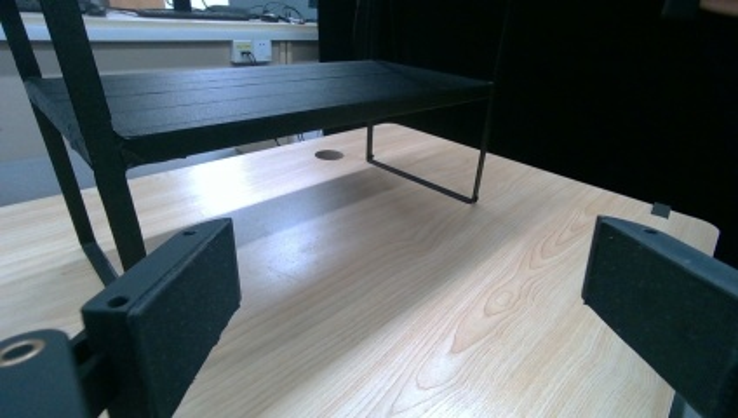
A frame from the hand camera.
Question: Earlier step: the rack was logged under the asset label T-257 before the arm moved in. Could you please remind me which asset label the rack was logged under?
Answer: T-257

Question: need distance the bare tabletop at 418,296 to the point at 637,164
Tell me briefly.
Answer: Approximately 1028 millimetres.

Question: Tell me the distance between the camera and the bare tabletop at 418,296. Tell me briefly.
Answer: Somewhere near 349 millimetres.

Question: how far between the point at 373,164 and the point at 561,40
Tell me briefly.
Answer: 857 millimetres or so.

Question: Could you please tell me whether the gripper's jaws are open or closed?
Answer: The gripper's jaws are open.

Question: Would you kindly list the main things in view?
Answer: Gripper jaws, black rack, wooden table, dark curtain or backdrop, wall socket

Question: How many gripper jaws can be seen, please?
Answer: Two jaws

